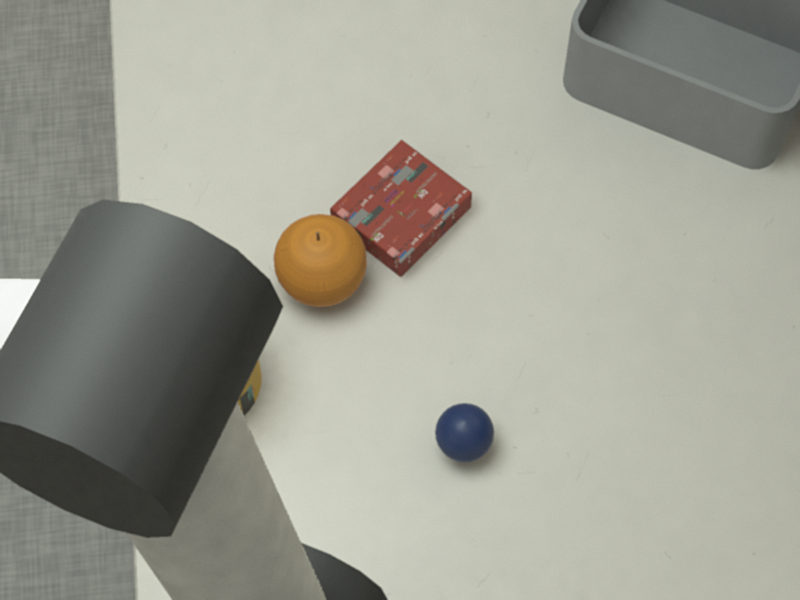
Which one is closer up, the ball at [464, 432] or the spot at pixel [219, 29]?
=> the ball at [464, 432]
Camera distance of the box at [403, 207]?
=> 129 centimetres
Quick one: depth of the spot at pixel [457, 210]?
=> 130 centimetres
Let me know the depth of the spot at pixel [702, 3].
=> 139 centimetres
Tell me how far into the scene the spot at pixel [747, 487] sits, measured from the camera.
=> 121 centimetres
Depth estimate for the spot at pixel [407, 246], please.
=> 128 centimetres
